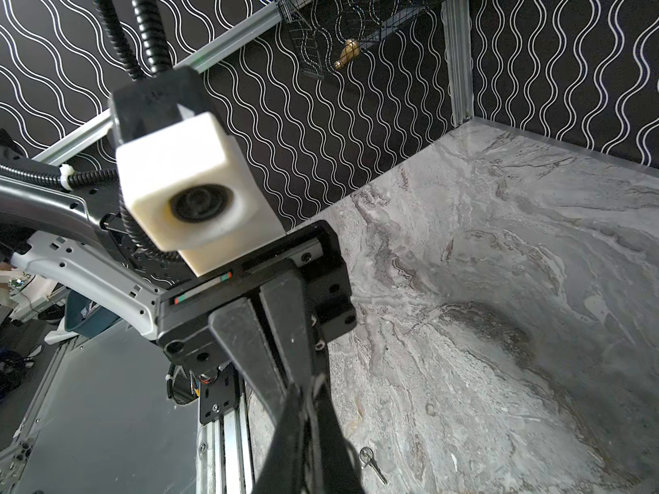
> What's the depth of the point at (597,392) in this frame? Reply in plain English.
The depth of the point at (597,392) is 0.319 meters.
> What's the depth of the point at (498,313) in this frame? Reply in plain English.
The depth of the point at (498,313) is 0.401 meters.
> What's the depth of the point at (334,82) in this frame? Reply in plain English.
The depth of the point at (334,82) is 0.617 meters.
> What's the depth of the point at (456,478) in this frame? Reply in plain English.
The depth of the point at (456,478) is 0.310 meters.
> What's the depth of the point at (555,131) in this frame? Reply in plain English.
The depth of the point at (555,131) is 0.596 meters.
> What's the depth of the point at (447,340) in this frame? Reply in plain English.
The depth of the point at (447,340) is 0.402 meters.
